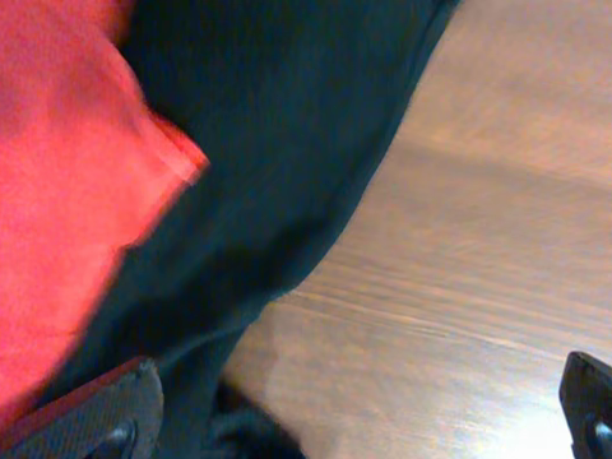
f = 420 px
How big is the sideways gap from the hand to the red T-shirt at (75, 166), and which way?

Left: 0.135 m.

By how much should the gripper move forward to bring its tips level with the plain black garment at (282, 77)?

0.157 m.

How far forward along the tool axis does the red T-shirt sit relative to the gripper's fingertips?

0.115 m.

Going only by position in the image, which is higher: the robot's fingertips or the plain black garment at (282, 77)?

The plain black garment at (282, 77).

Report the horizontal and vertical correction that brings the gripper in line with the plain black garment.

Left: 0.042 m / up: 0.049 m.

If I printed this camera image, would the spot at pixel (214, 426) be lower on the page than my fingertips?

Yes.

